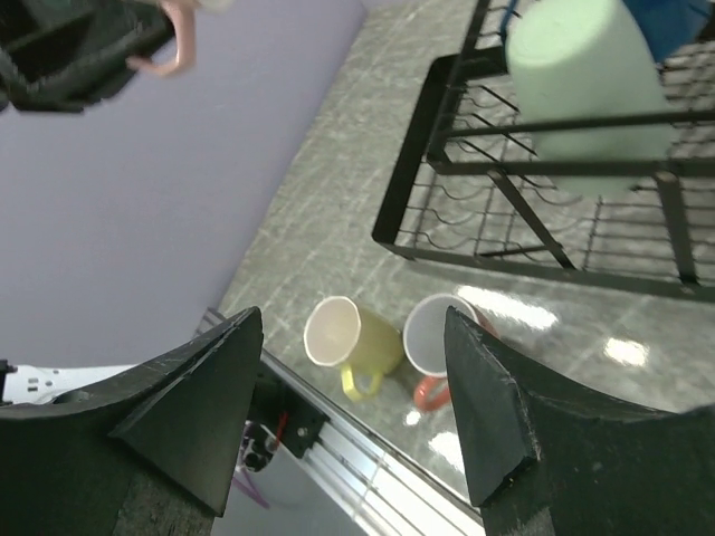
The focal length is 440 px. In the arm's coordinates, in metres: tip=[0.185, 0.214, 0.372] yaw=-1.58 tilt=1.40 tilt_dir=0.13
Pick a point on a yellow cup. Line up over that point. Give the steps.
Yellow cup: at (339, 323)
Going straight down, the gripper lands at: (602, 428)
Offset right in the image ≈ -0.241 m
Offset up in the image ≈ 0.127 m
Image right, in the arm's axes = (cos(yaw), sin(yaw)) = (cos(-1.58), sin(-1.58)) = (-0.009, -1.000)
Image up, in the arm's axes = (-sin(yaw), cos(yaw)) = (1.000, -0.009)
Move = offset right × image right + offset up × image up = -0.241 × (-0.009, -1.000) + 0.127 × (1.000, -0.009) = (0.129, 0.240) m
Goal = tip + move = (0.185, 0.214) + (0.129, 0.240) = (0.314, 0.454) m
Distance to move = √(0.129² + 0.240²) = 0.272 m
Lined up before moving (within 0.02 m)? 0.272 ≥ 0.02, so no
